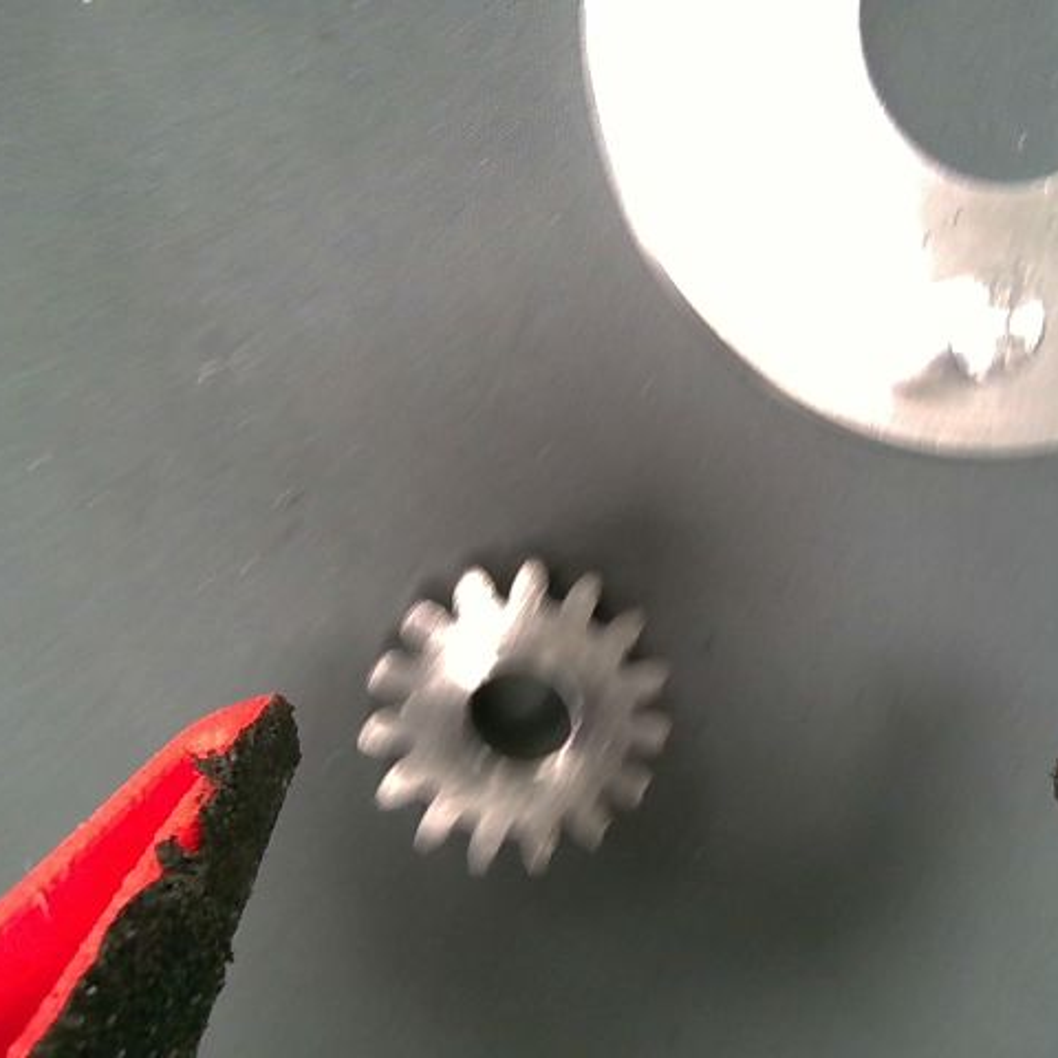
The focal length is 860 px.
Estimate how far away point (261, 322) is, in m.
0.130
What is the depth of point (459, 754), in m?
0.117
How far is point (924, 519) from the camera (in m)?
0.151
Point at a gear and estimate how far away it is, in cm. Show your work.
Location: (525, 638)
Opposite edges: (467, 829), (566, 593)
Size in pixels = sqrt((566 - 467)^2 + (829 - 593)^2) = 256 px
Physical size: about 3.5 cm
Distance from the camera = focal length * physical size / size in pixels = 860 * 3.5 / 256 = 11.8 cm
